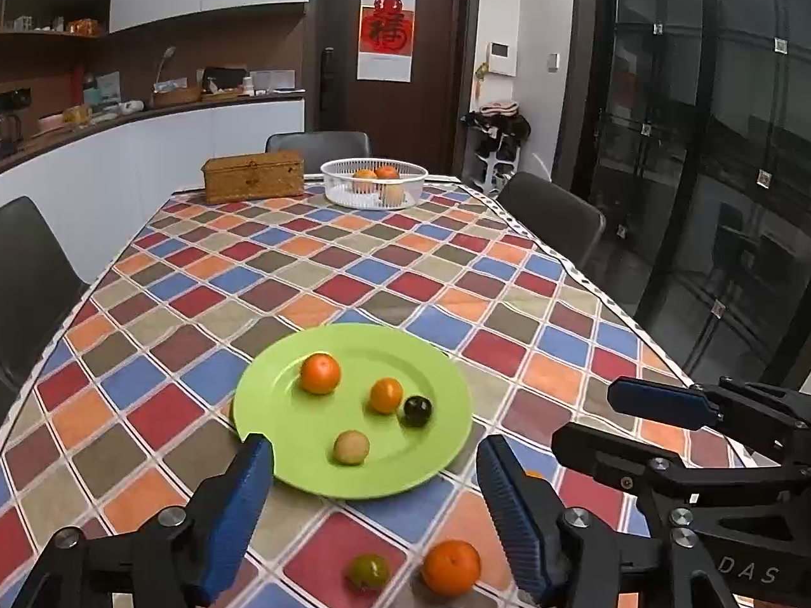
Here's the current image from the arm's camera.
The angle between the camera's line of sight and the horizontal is 31 degrees.
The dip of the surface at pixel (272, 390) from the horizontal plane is 21 degrees.
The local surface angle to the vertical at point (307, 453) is 72 degrees.
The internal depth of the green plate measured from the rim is 1.5 cm.
